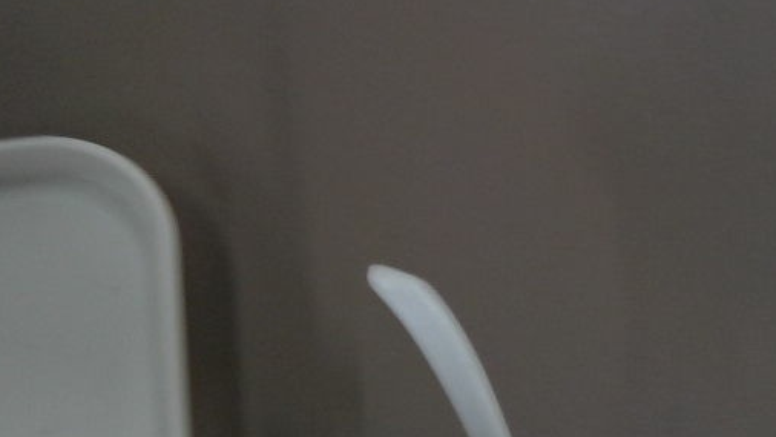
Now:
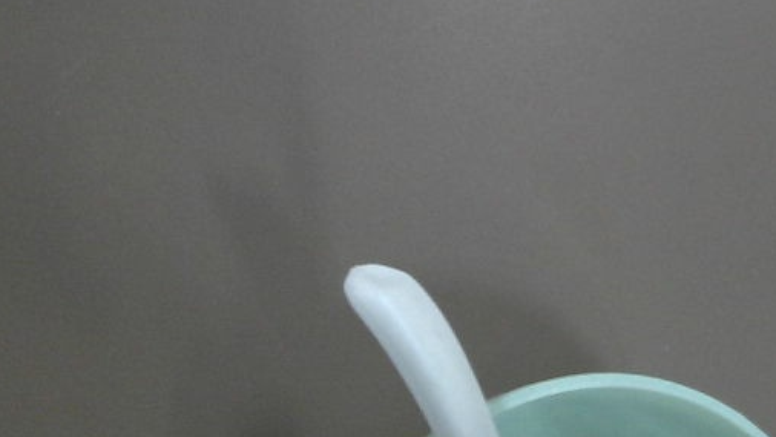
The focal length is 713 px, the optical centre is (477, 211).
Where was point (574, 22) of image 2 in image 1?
out of view
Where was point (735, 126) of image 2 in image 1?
out of view
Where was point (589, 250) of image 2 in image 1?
out of view
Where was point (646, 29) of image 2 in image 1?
out of view
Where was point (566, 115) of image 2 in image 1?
out of view
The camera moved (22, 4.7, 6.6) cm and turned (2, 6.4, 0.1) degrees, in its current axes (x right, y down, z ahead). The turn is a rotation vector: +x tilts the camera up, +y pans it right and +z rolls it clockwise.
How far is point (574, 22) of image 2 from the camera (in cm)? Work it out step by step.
In image 1: out of view, so can't triangulate
Depth by eye ≈ 23.7 cm
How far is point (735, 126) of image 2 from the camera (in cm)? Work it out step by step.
In image 1: out of view, so can't triangulate
Depth by eye ≈ 25.0 cm
